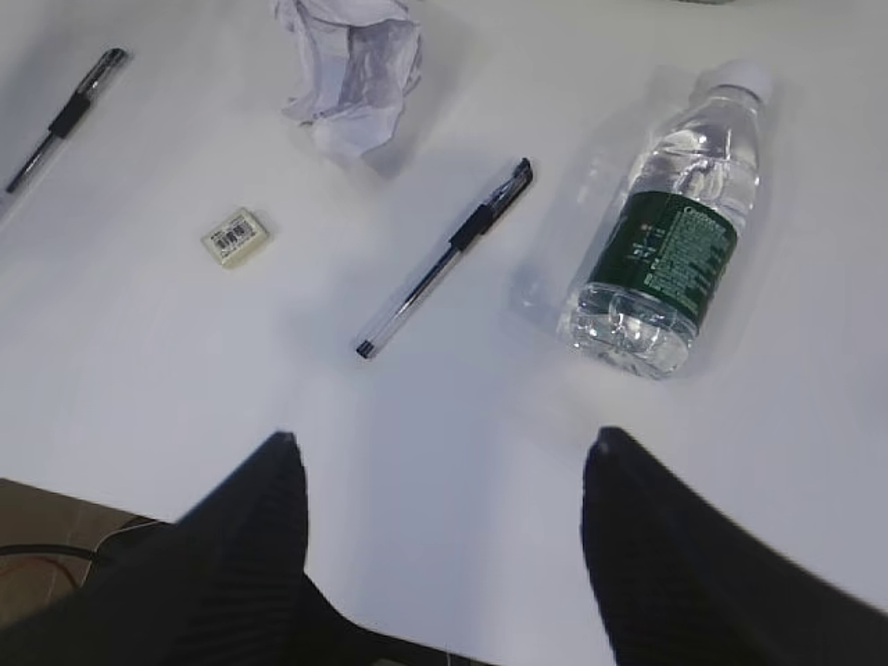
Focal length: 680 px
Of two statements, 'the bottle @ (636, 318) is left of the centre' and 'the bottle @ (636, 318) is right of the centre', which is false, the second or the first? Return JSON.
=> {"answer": "the first"}
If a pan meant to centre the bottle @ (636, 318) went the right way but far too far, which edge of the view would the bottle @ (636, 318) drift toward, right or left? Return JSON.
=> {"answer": "left"}
